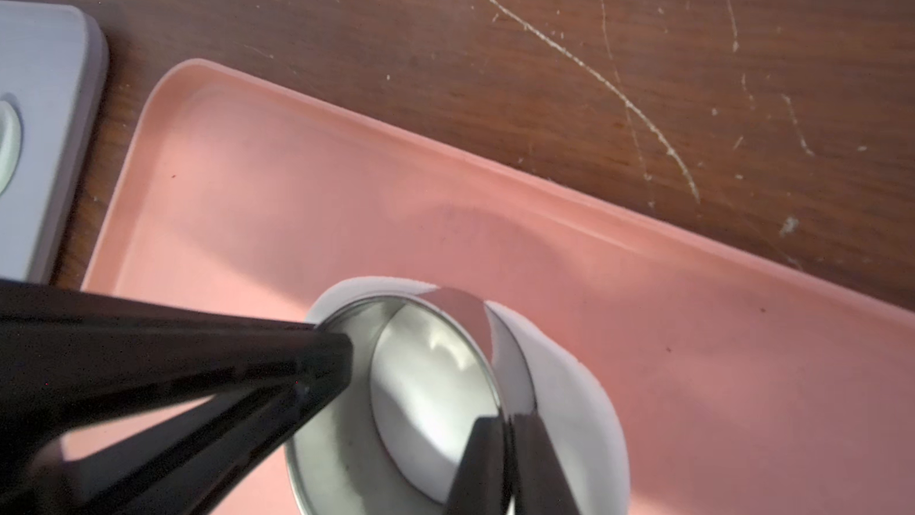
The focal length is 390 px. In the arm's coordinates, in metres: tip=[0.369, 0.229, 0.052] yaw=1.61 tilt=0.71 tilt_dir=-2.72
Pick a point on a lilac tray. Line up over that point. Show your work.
Lilac tray: at (53, 63)
Going straight down, the gripper lands at: (522, 405)
Error right in the image ~ -0.298 m
Error up in the image ~ 0.165 m
Image right, in the arm's axes = (cos(yaw), sin(yaw)) = (cos(1.61), sin(1.61)) = (-0.039, 0.999)
Image up, in the arm's axes = (-sin(yaw), cos(yaw)) = (-0.999, -0.039)
Move = error right * image right + error up * image up = -0.298 * (-0.039, 0.999) + 0.165 * (-0.999, -0.039) = (-0.153, -0.304) m
New position = tip + move = (0.369, 0.229) + (-0.153, -0.304) = (0.216, -0.075) m
Distance to move = sqrt((-0.153)**2 + (-0.304)**2) = 0.340 m
Lined up to begin with (within 0.02 m)? 0.340 >= 0.02, so no
